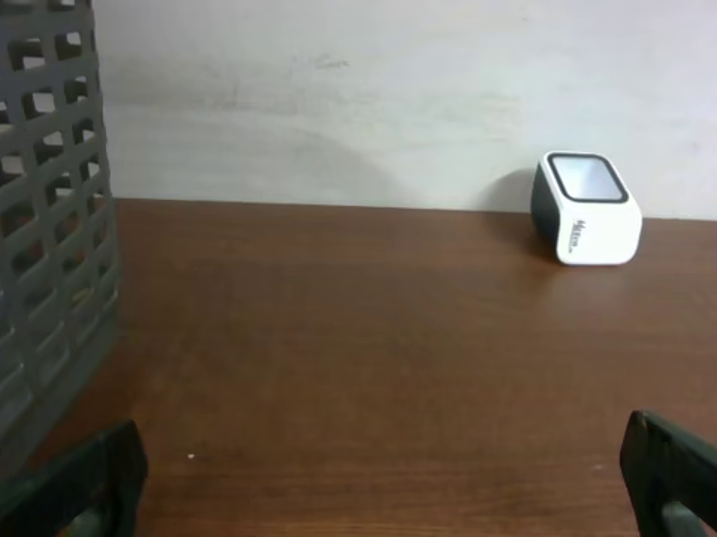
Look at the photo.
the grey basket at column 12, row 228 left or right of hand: Left
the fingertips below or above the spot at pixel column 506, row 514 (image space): Above
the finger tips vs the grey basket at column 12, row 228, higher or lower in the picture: Lower
